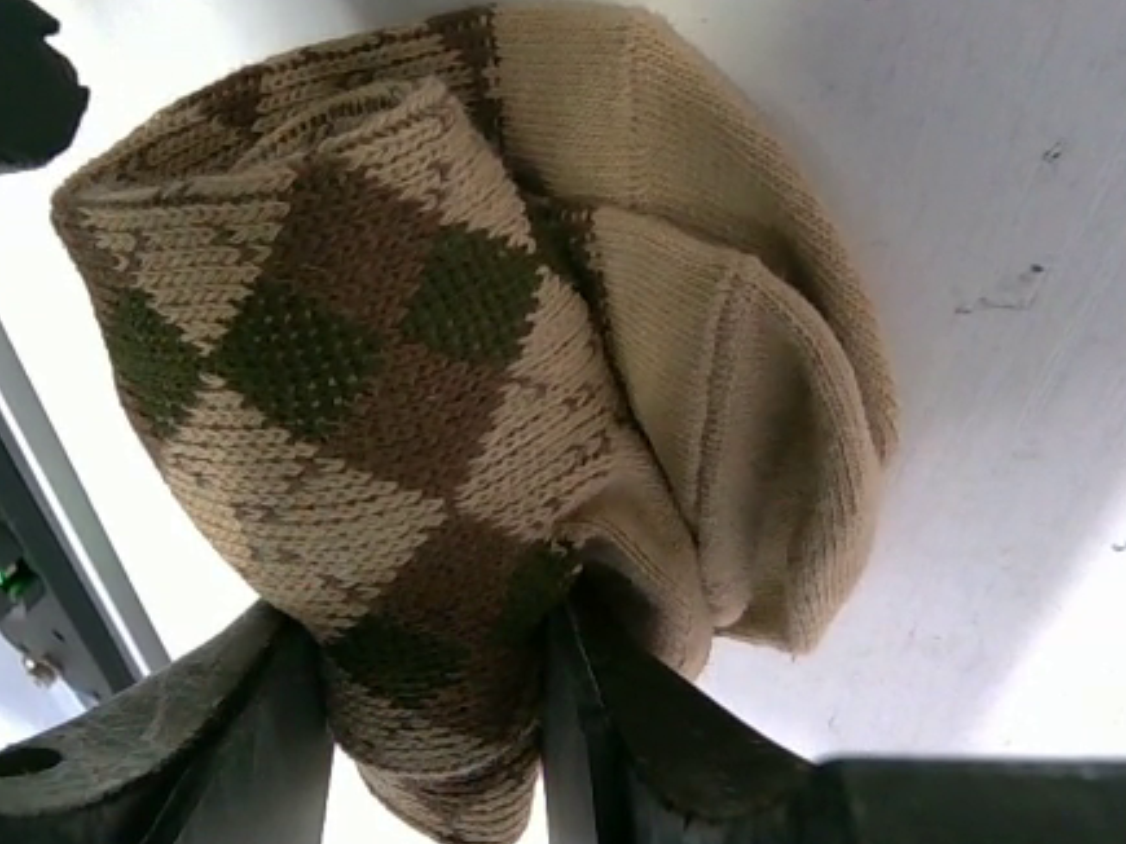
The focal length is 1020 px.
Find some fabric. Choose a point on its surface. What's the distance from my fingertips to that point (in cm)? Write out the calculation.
Where the fingertips would meet: at (445, 579), depth ≈ 14.9 cm
Fabric: at (480, 309), depth ≈ 9.5 cm
Forward = object depth − fingertip depth = 9.5 − 14.9 = -5.4 cm
Right of the fingertips ≈ 0.5 cm
Down from the fingertips ≈ -3.2 cm
Total distance = √(forward² + right² + down²) = √((-5.4)² + 0.5² + (-3.2)²) = 6.3 cm
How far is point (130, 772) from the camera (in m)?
0.072
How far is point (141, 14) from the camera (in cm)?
13.8
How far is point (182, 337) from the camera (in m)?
0.094
